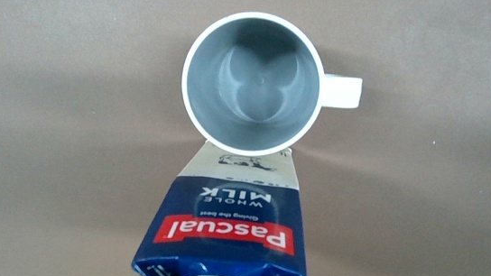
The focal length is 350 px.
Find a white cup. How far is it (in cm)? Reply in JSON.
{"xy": [257, 87], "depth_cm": 29.4}
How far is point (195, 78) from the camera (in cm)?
22.2
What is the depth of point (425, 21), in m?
0.27
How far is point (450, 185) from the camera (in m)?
0.30
